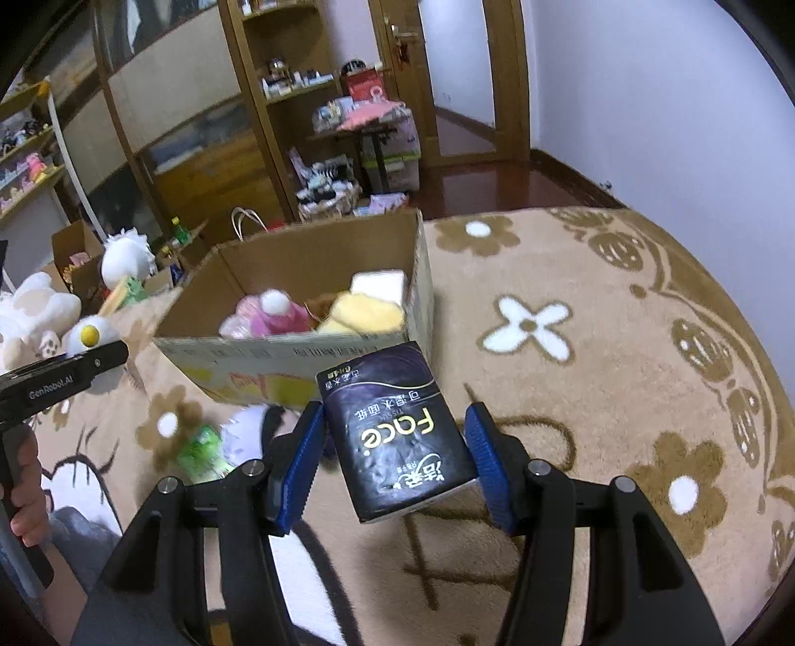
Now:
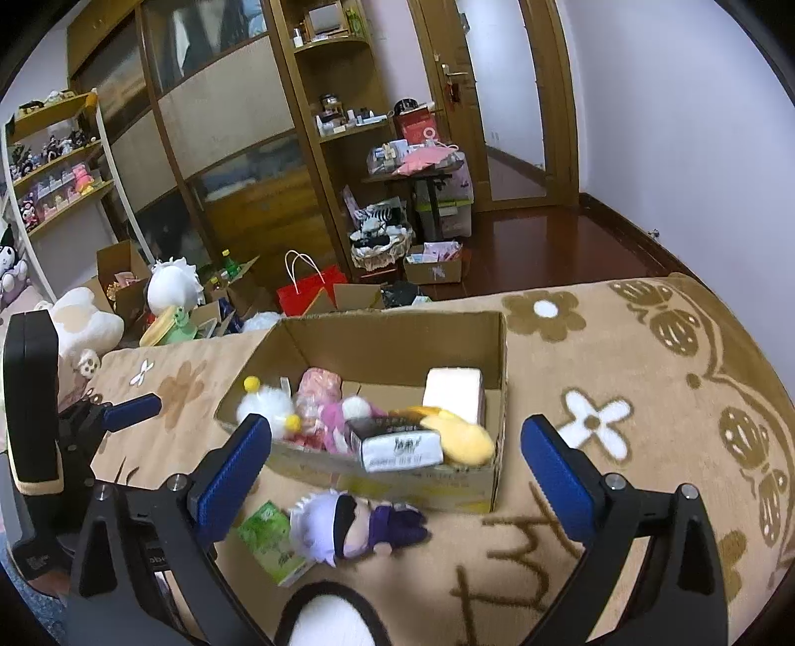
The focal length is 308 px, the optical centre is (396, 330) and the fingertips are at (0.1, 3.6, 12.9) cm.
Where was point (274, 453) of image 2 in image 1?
[204, 363]
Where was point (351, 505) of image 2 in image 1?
[279, 411]
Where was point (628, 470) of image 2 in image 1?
[572, 371]
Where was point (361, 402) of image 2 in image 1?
[280, 295]
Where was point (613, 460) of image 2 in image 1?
[554, 361]
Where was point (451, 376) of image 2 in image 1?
[375, 277]
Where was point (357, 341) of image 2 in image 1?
[286, 258]
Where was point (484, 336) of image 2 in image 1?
[401, 231]
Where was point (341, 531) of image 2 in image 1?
[267, 435]
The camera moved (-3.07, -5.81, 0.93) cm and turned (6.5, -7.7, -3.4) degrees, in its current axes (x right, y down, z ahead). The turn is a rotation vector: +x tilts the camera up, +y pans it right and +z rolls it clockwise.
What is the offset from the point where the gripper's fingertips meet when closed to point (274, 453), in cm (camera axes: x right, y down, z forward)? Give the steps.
Same point in image 1: (204, 363)
Lens distortion: too large to triangulate
Depth: about 23.2 cm
Right of the camera: about -10.4 cm
Down from the camera: about 10.6 cm
Offset = (right, down, depth) - fingertips = (-10.4, 10.6, 23.2) - (0.1, 3.6, 12.9) = (-10.5, 7.0, 10.3) cm
Would the fingertips close on that exact spot? no
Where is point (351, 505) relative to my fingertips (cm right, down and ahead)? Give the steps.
Same point in image 1: (279, 411)
Lens distortion: too large to triangulate
Depth: about 22.4 cm
Right of the camera: about -3.8 cm
Down from the camera: about 14.6 cm
Offset = (right, down, depth) - fingertips = (-3.8, 14.6, 22.4) - (0.1, 3.6, 12.9) = (-3.9, 11.0, 9.5) cm
Would the fingertips close on that exact spot? no
